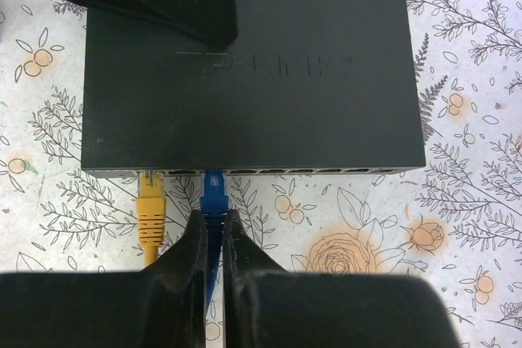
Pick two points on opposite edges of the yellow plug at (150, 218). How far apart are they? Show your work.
Physical span ~ 1.2 cm
Edges: (138, 218), (164, 218)
Span in the image = 164 - 138 = 26 px
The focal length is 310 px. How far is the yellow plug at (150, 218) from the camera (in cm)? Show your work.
Depth = focal length * physical span / span in the image = 310 * 1.2 / 26 = 14.3 cm
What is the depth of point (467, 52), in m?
0.191
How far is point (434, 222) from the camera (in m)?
0.180
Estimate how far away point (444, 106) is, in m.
0.186
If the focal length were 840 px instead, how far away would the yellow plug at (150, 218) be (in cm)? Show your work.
Depth = focal length * physical span / span in the image = 840 * 1.2 / 26 = 38.8 cm
